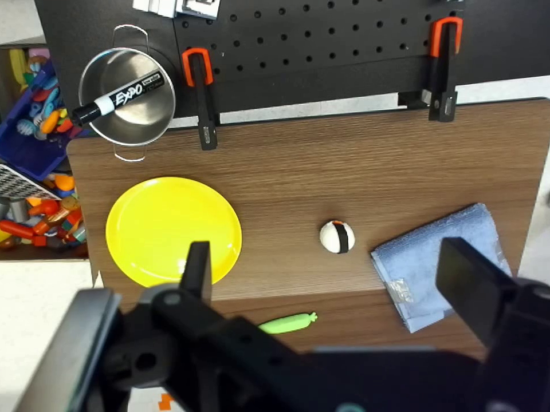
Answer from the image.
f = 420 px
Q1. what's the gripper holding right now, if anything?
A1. nothing that i can see

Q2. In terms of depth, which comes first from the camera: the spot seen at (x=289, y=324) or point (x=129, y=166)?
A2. Point (x=129, y=166)

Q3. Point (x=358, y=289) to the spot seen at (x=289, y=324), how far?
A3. 12.5 cm

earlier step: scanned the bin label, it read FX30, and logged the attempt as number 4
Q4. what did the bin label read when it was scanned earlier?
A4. the bin label read FX30.

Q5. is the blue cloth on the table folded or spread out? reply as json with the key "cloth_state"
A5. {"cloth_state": "folded"}

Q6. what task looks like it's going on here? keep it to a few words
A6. unclear, maybe tabletop pick and place

